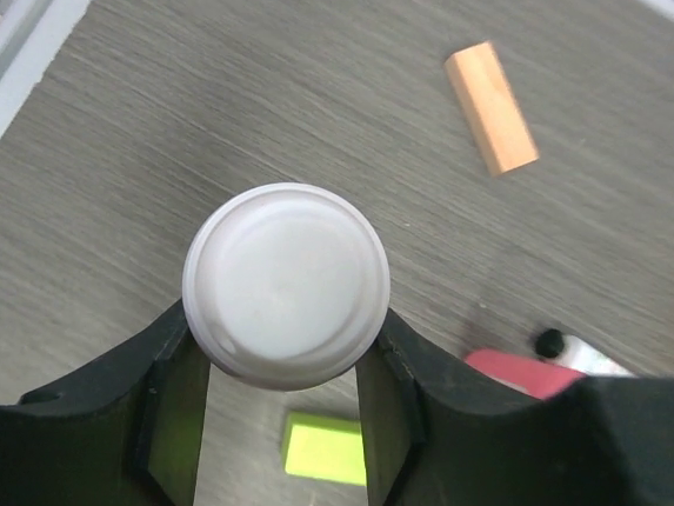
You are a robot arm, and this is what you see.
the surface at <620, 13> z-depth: 33.8cm
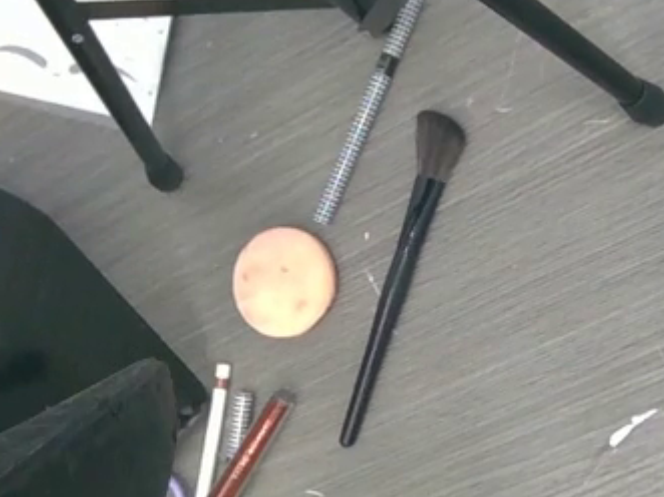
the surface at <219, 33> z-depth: 51.3cm
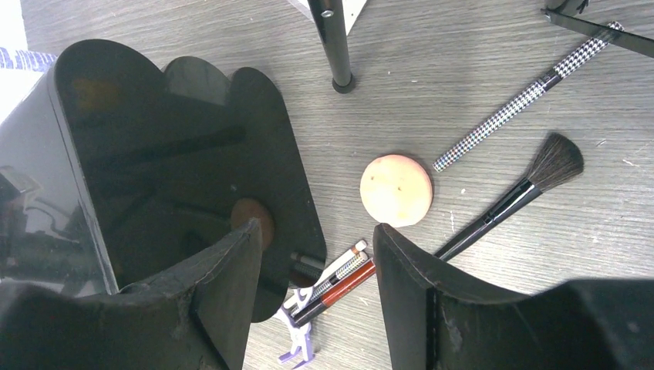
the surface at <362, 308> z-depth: 31.3cm
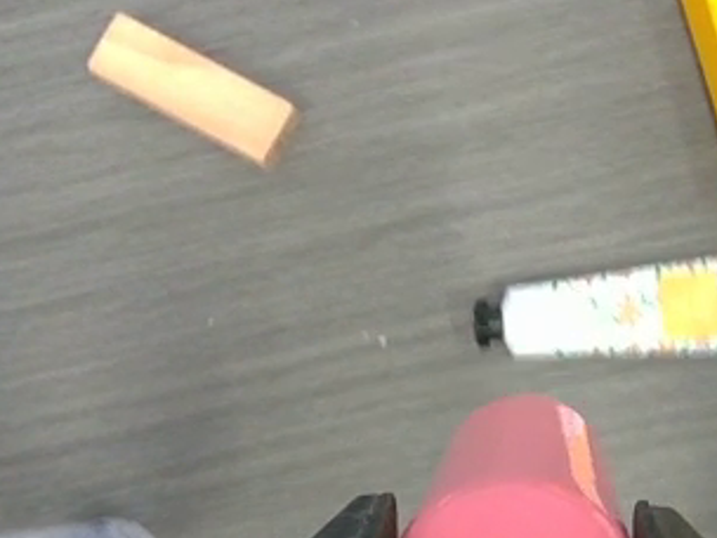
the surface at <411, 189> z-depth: 38.9cm
